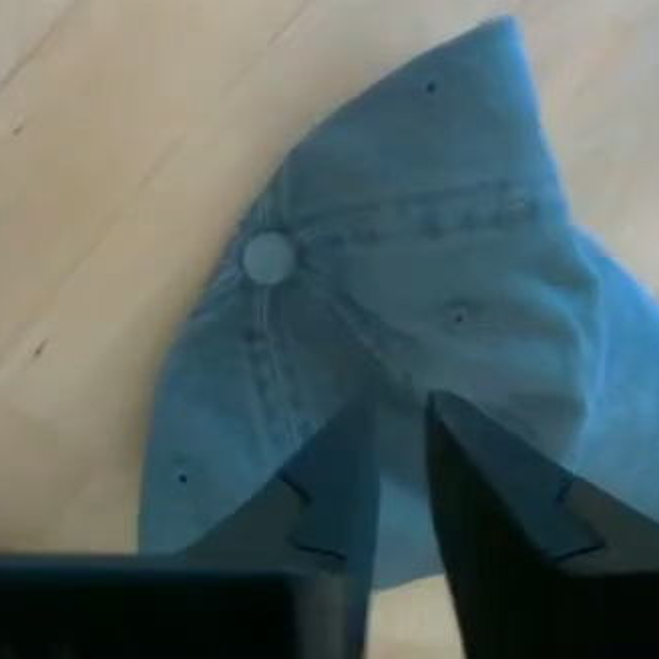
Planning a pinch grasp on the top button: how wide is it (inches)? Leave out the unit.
0.5

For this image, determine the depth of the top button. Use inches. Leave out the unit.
7.1

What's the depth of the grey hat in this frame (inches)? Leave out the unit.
7.3

